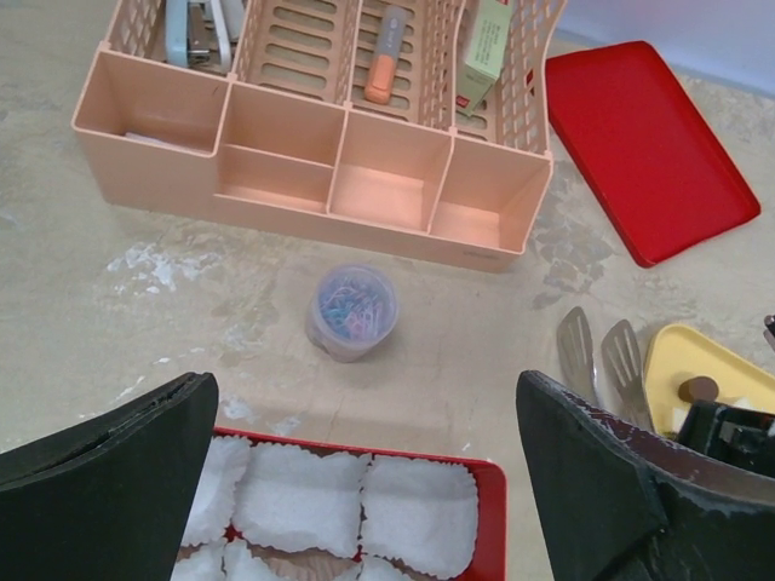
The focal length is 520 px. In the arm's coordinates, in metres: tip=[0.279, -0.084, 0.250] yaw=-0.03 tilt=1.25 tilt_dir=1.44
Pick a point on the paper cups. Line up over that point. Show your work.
Paper cups: pixel (300, 496)
Spot straight below the gripper: (287, 459)
Gap right in the image ≈ 0.010 m
Gap up in the image ≈ -0.023 m
Image right, in the arm's axes = (cos(yaw), sin(yaw)) = (cos(-0.03), sin(-0.03)) = (1.000, -0.030)
Image up, in the arm's axes = (-sin(yaw), cos(yaw)) = (0.030, 1.000)
Move = gap right × image right + gap up × image up = 0.010 × (1.000, -0.030) + (-0.023) × (0.030, 1.000) = (0.009, -0.023) m
Goal = tip + move = (0.279, -0.084) + (0.009, -0.023) = (0.288, -0.107) m
Distance to move = √(0.009² + (-0.023)²) = 0.025 m
Already lined up (within 0.02 m)? 0.025 ≥ 0.02, so no
